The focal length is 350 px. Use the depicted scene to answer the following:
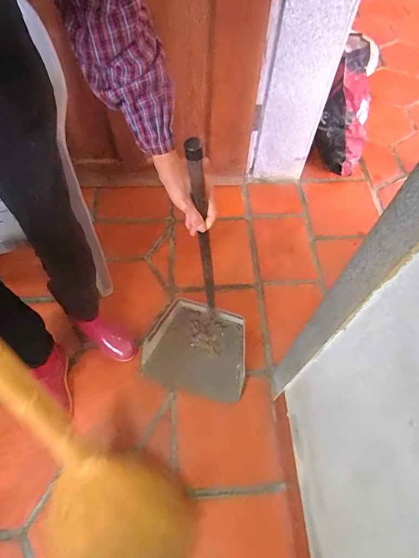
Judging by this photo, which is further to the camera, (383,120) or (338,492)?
(383,120)

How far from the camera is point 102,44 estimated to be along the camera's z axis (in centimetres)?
37.4

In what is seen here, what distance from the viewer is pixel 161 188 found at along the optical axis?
117.4 cm

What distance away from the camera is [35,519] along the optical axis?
73.0cm

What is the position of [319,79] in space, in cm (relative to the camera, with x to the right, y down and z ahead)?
(29.8, -54.0, 95.7)

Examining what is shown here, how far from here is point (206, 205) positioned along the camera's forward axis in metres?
0.556

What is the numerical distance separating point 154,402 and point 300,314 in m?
0.477

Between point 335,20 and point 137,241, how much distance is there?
783 millimetres

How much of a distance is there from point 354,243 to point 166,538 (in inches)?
35.54

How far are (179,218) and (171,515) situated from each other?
0.814 meters

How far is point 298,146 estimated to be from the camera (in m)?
1.132

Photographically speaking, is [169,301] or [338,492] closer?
[338,492]

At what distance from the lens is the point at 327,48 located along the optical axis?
89.0cm

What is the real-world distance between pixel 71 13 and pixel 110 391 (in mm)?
799

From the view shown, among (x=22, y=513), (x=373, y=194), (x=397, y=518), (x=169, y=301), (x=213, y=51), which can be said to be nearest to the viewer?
(x=397, y=518)

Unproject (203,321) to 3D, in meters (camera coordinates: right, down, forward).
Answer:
(-0.017, 0.119, 0.973)

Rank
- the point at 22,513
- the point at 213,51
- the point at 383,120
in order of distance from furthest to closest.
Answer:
the point at 383,120 > the point at 213,51 > the point at 22,513

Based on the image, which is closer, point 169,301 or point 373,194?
point 169,301

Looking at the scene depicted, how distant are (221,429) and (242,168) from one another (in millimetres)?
812

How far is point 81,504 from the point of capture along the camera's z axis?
691mm

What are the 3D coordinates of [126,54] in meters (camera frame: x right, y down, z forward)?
(-0.095, -0.259, 0.407)

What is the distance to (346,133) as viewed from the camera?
1.131 metres

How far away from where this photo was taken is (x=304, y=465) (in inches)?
26.33
